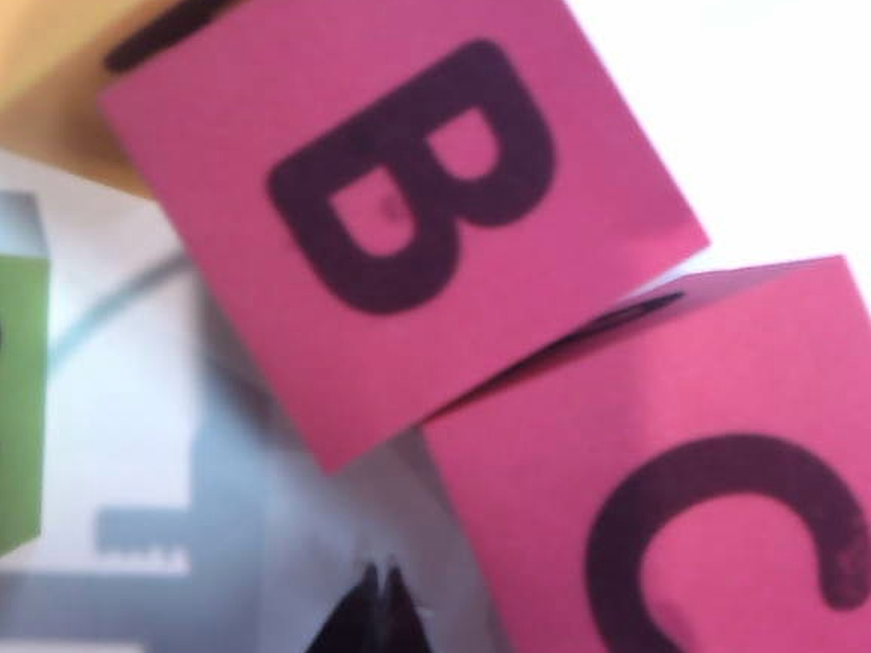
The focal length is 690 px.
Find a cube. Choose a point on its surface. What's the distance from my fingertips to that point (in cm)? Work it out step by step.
Where the fingertips would meet: at (379, 585), depth ≈ 9.6 cm
Cube: at (396, 159), depth ≈ 7.8 cm
Forward = object depth − fingertip depth = 7.8 − 9.6 = -1.8 cm
Right of the fingertips ≈ 0.4 cm
Down from the fingertips ≈ -5.5 cm
Distance = √(forward² + right² + down²) = √((-1.8)² + 0.4² + (-5.5)²) = 5.8 cm
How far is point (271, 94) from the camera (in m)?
0.078
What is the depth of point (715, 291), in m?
0.083
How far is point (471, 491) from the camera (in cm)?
7.6
